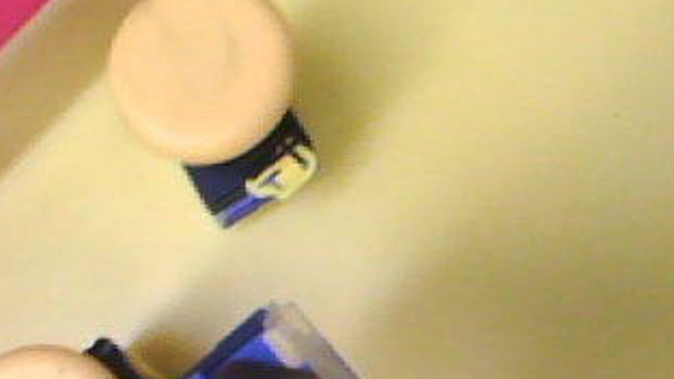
the yellow button at pixel x=201, y=63 breadth ... 3.7 centimetres.
